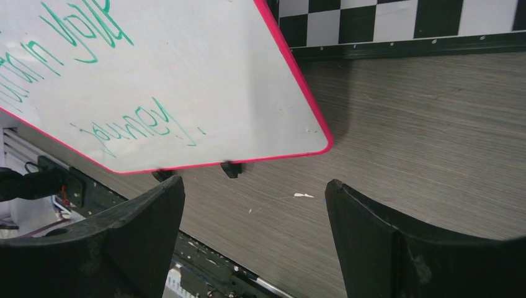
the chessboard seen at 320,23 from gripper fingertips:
22.7 cm
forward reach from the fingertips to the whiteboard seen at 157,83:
13.9 cm
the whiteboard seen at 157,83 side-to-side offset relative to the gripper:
left by 9.7 cm
